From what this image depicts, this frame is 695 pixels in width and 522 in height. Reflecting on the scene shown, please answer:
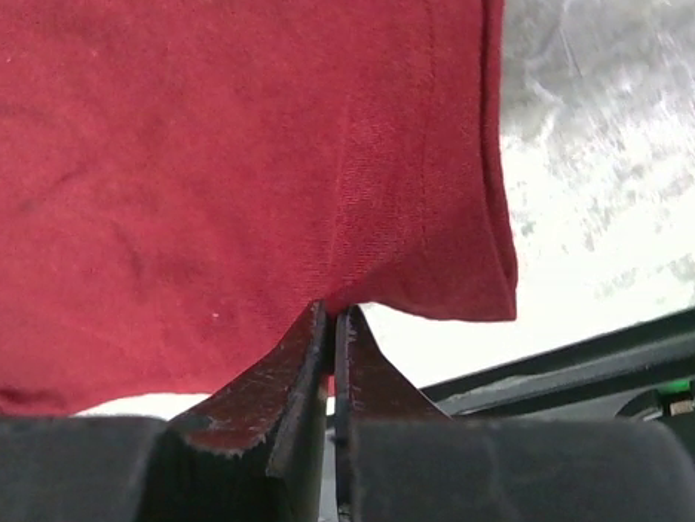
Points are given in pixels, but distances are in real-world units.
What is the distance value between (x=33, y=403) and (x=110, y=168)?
0.697 feet

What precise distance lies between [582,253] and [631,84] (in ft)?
0.192

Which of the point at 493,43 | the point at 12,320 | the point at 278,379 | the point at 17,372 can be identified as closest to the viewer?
the point at 278,379

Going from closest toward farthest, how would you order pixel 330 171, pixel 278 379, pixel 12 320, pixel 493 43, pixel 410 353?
pixel 278 379, pixel 493 43, pixel 330 171, pixel 410 353, pixel 12 320

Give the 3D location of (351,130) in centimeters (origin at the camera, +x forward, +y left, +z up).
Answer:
(17.1, -0.1, 3.9)

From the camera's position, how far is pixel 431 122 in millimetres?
160

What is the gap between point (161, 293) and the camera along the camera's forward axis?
0.854 ft

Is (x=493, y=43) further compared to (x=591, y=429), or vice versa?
(x=493, y=43)

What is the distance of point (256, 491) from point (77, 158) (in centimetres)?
21.2

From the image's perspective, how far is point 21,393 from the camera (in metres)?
0.364

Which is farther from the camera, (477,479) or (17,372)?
(17,372)

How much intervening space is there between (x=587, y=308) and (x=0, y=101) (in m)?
0.233

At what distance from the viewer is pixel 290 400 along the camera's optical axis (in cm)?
8.5

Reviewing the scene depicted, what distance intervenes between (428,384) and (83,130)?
0.566 ft

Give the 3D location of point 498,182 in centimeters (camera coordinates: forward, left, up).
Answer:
(16.8, -4.4, 2.3)

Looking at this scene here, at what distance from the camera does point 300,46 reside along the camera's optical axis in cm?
17.2

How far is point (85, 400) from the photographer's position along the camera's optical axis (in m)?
0.345

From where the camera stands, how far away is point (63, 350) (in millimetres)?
317

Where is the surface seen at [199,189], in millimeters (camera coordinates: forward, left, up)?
(219, 55, 27)

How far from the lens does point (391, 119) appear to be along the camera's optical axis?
16.3 centimetres

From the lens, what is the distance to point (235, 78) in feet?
0.615

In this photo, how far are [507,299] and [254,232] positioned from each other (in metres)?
0.094

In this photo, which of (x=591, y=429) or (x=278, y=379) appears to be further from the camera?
(x=278, y=379)
